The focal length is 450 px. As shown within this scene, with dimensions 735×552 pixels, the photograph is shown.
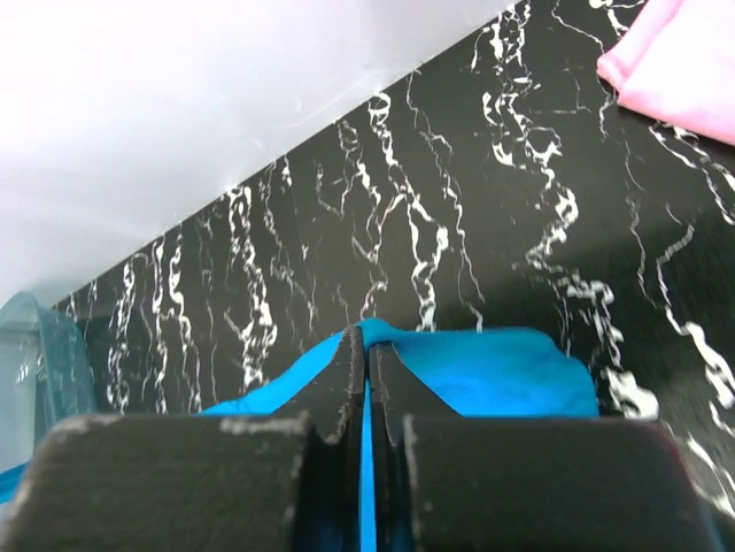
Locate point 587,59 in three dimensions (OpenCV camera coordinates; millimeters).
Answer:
(177, -182, 366)

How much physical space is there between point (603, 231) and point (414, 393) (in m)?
0.30

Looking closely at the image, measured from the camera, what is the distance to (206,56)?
388 mm

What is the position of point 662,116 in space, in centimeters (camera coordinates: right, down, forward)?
(21.0, -11.9, 32.2)

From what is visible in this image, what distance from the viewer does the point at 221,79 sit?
1.363ft

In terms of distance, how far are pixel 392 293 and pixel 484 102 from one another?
0.636ft

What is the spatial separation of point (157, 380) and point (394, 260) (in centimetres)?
36.7

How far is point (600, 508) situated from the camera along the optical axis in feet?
0.10

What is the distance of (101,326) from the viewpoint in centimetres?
67.7

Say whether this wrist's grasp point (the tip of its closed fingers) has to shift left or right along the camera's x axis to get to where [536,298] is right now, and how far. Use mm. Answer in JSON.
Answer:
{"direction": "right", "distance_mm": 131}

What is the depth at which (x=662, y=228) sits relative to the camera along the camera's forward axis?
31.6 cm

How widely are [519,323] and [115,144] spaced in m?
0.43

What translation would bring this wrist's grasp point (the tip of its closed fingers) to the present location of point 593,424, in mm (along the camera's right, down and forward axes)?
(19, -8, -115)

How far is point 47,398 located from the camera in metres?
0.72

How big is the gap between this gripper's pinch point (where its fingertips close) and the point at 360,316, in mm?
287

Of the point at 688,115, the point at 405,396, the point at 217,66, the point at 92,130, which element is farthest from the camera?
the point at 92,130

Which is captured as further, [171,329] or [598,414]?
[171,329]

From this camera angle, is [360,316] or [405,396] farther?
[360,316]

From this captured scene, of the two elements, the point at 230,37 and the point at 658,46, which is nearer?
the point at 658,46

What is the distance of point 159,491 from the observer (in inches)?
1.22

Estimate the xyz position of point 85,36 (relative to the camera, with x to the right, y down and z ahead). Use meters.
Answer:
(-0.222, -0.190, 0.345)

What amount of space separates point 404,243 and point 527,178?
0.400ft

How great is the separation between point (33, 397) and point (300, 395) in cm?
87.2

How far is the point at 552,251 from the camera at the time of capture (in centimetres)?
35.3

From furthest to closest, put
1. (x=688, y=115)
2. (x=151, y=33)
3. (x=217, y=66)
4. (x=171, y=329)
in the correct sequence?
(x=171, y=329) > (x=217, y=66) > (x=151, y=33) > (x=688, y=115)

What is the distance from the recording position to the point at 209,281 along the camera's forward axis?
563 millimetres

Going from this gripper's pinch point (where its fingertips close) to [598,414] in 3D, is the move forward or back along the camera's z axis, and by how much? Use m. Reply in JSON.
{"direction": "forward", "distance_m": 0.166}
